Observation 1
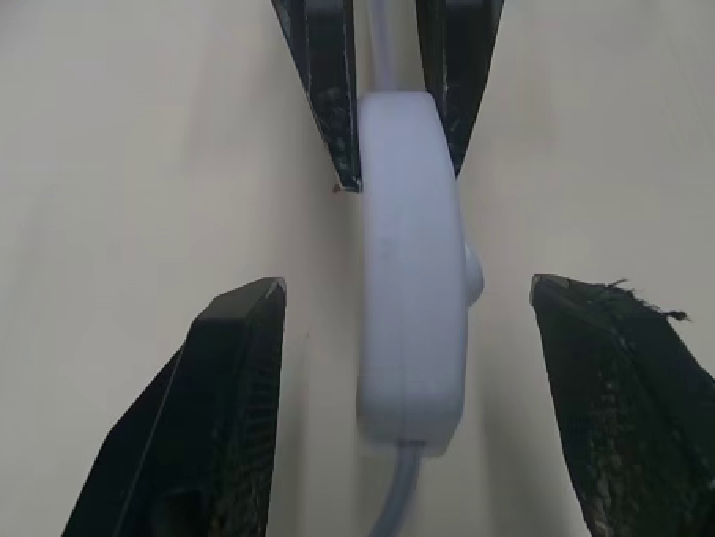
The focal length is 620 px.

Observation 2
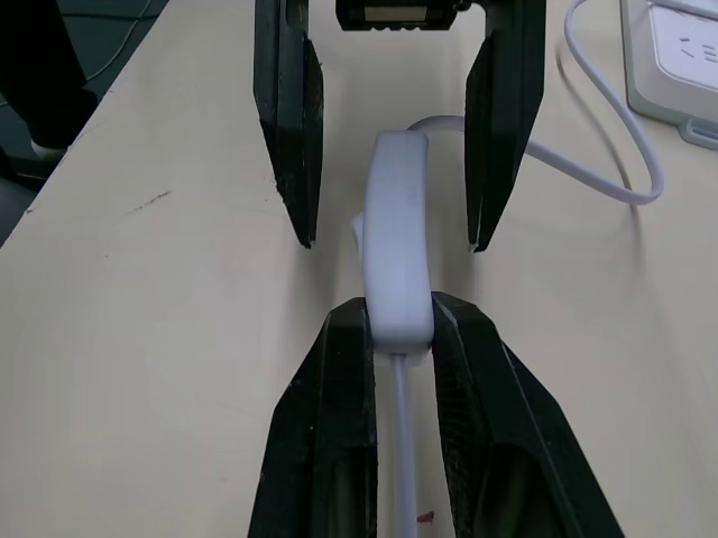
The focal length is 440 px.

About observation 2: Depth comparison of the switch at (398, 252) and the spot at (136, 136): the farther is the spot at (136, 136).
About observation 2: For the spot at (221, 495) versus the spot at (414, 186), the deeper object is the spot at (221, 495).
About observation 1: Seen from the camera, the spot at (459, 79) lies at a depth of 10.6 centimetres.
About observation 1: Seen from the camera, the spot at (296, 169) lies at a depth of 18.9 centimetres.
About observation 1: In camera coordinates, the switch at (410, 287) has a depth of 7.6 centimetres.
